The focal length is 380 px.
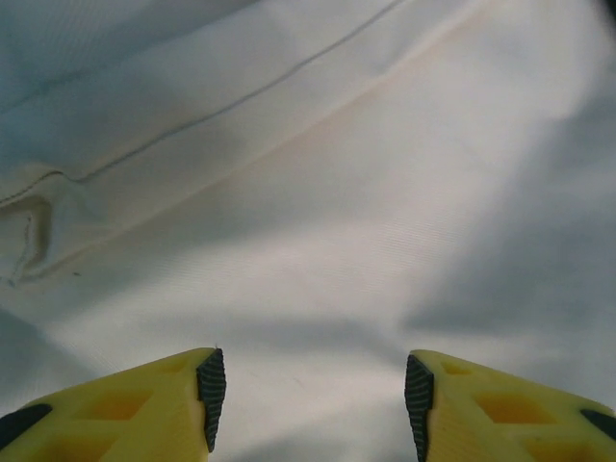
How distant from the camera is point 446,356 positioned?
8.3cm

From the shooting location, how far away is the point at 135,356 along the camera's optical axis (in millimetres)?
119

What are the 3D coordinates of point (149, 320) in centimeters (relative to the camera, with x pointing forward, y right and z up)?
(12.0, -5.1, -2.9)

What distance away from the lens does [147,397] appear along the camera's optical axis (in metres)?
0.07

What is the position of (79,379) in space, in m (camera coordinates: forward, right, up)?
(0.113, -0.070, -0.045)

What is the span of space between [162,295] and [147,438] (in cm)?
7.0

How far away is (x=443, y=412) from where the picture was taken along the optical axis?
69mm

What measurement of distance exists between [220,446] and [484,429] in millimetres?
109

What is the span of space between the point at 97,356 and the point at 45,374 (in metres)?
0.01

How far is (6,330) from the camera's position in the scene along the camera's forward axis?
0.10m

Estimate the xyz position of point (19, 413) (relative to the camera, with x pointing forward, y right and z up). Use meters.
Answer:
(0.062, -0.048, -0.030)

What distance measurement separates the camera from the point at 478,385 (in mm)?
70

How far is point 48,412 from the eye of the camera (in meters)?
0.06

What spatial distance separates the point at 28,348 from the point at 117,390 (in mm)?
57

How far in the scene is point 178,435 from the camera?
6.6 centimetres

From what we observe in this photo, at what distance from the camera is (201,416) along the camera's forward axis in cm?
7.8
